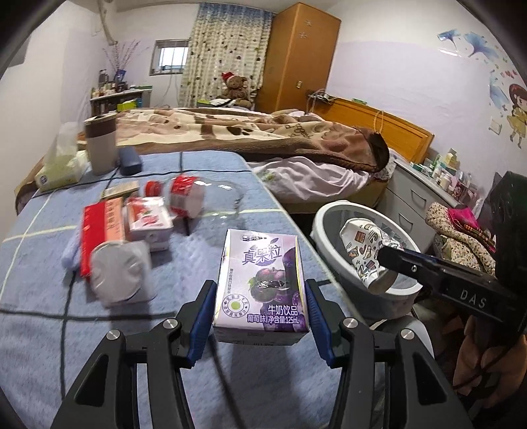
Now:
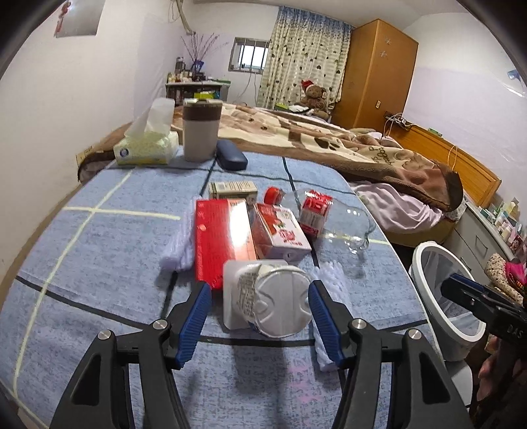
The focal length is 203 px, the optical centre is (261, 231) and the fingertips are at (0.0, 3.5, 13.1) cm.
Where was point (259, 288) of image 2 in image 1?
[91, 261]
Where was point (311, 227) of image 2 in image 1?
[180, 208]
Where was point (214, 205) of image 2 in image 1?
[98, 208]
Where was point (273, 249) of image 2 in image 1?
[133, 233]
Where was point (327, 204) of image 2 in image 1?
[194, 184]
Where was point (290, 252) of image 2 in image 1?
[151, 234]
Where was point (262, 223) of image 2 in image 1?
[128, 214]
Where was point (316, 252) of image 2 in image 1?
[190, 231]
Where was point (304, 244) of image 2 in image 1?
[165, 224]
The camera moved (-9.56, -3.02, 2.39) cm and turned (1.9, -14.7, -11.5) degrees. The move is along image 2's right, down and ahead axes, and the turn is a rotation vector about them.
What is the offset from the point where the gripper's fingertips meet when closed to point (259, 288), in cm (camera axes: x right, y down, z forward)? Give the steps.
Match in image 1: (91, 261)
Lens distortion: too large to triangulate
Depth by eye: about 11.8 cm
Right of the camera = (x - centre x) * depth / focal length = (259 - 261) * 11.8 / 203 = -0.1 cm
Down from the camera = (y - centre y) * depth / focal length = (288 - 231) * 11.8 / 203 = 3.3 cm
From the fingertips = (right, down, depth) - fingertips = (-0.1, 3.3, 11.8) - (0.0, 3.5, 13.1) = (-0.1, -0.2, -1.3) cm
Would the fingertips close on that exact spot? yes
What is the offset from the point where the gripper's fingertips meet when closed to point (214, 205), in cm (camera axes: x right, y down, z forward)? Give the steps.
Match in image 1: (98, 208)
Lens distortion: too large to triangulate
Depth by eye: about 22.5 cm
Right of the camera = (x - centre x) * depth / focal length = (214 - 261) * 22.5 / 203 = -5.2 cm
Down from the camera = (y - centre y) * depth / focal length = (205 - 231) * 22.5 / 203 = -2.9 cm
From the fingertips = (right, down, depth) - fingertips = (-5.2, -2.9, 22.5) - (0.0, 3.5, 13.1) = (-5.2, -6.4, 9.4) cm
Would the fingertips close on that exact spot? no
